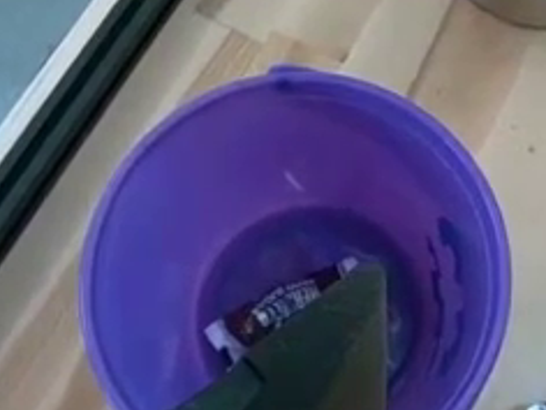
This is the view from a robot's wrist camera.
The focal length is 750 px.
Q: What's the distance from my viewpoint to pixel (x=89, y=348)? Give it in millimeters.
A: 261 mm
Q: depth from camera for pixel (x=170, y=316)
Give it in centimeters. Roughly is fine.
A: 35 cm
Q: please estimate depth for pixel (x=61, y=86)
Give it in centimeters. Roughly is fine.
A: 40 cm
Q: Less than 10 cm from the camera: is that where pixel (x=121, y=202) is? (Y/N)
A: N
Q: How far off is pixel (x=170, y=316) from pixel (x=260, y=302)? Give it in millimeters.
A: 41 mm
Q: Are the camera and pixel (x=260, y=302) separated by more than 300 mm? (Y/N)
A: Y
